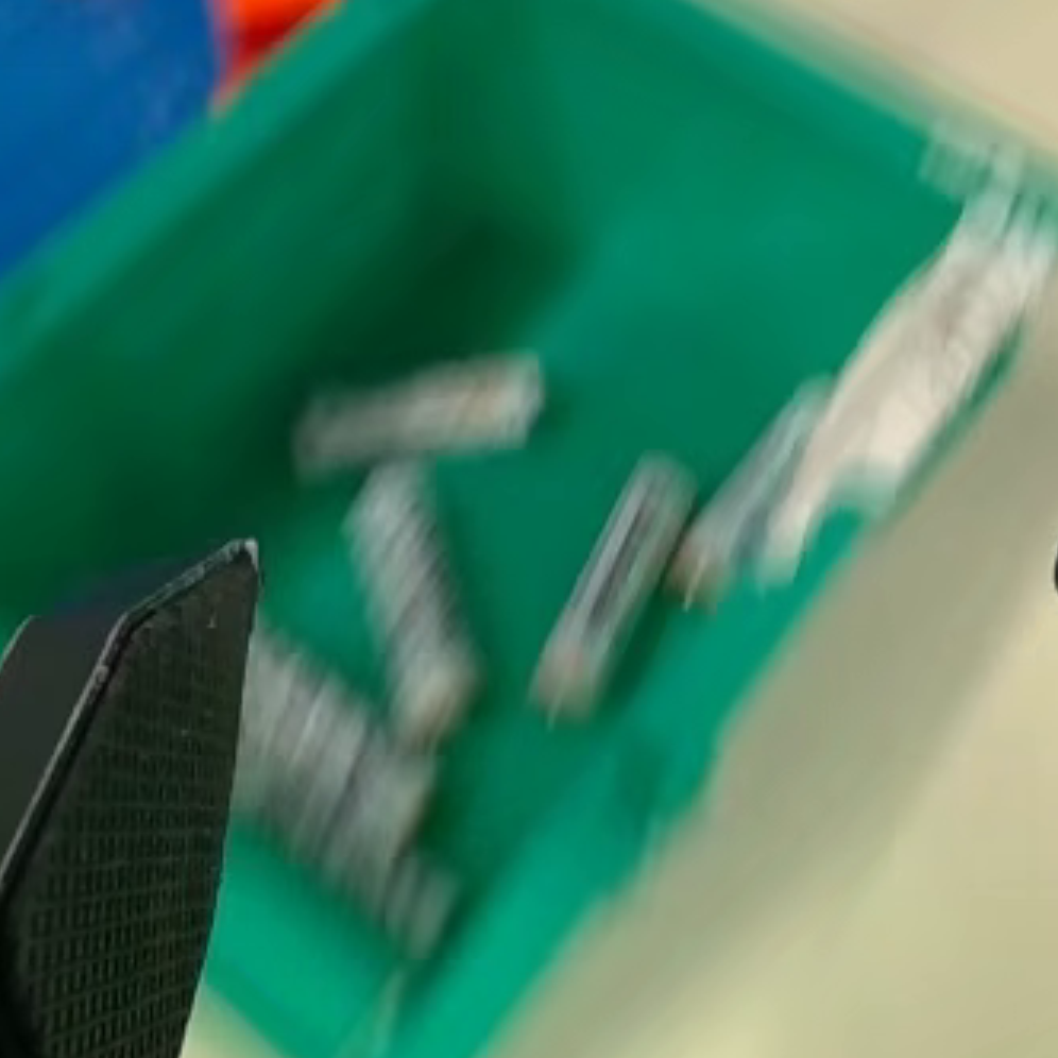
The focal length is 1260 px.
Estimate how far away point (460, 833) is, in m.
0.217
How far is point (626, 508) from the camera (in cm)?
24.0
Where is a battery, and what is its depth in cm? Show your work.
Location: (654, 508)
Opposite edges: (549, 713), (677, 464)
Apparent span = sqrt((677 - 549)**2 + (713 - 464)**2) = 280 px
Physical span ~ 5.5 cm
Distance = focal length * physical span / apparent span = 1260 * 5.5 / 280 = 24.8 cm
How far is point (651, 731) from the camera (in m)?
0.178
